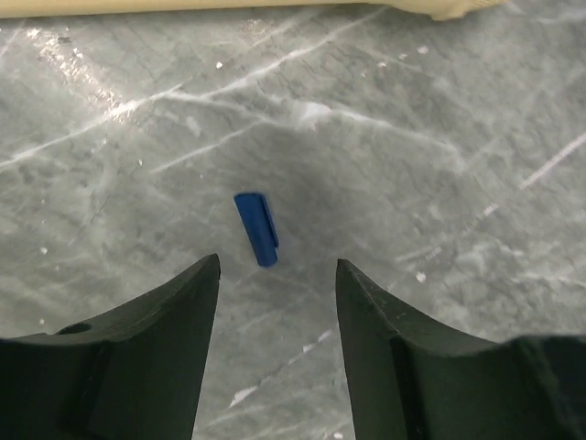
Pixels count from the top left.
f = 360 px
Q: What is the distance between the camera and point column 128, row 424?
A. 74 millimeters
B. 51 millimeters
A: A
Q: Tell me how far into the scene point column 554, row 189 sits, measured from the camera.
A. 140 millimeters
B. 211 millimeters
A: B
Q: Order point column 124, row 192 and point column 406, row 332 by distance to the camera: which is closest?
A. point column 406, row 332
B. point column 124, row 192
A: A
